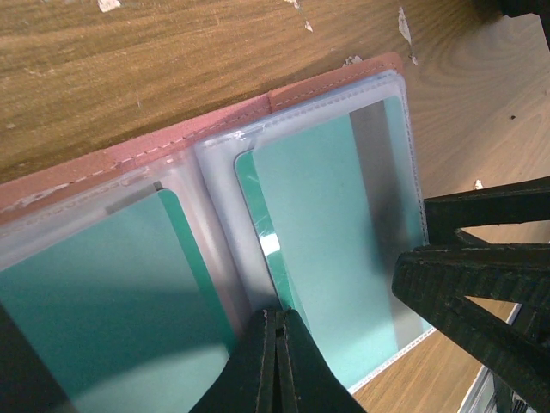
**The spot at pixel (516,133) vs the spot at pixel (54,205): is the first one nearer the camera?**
No.

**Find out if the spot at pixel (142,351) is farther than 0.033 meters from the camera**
Yes.

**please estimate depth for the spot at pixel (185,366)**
About 0.077 meters.

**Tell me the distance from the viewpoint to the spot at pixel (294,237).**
About 0.090 meters.

